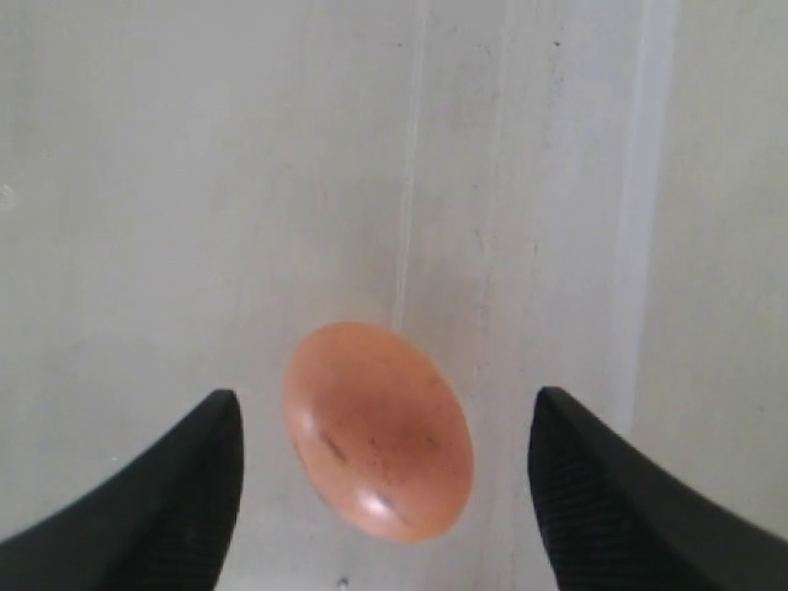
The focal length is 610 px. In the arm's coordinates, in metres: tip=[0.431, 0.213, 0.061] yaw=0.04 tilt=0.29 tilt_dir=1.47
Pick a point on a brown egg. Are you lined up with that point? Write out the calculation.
Brown egg: pixel (376, 421)
Where the gripper would land: (384, 400)
Offset right in the image ≈ -0.001 m
Offset up in the image ≈ -0.005 m
Image right, in the arm's axes = (cos(yaw), sin(yaw)) = (cos(0.04), sin(0.04)) = (0.999, 0.040)
Image up, in the arm's axes = (-sin(yaw), cos(yaw)) = (-0.040, 0.999)
Move = offset right * image right + offset up * image up = -0.001 * (0.999, 0.040) + (-0.005) * (-0.040, 0.999) = (-0.001, -0.005) m
New position = tip + move = (0.431, 0.213) + (-0.001, -0.005) = (0.430, 0.208) m
Distance to move = sqrt((-0.001)^2 + (-0.005)^2) = 0.005 m
Lined up (within 0.02 m)? 0.005 < 0.02, so yes
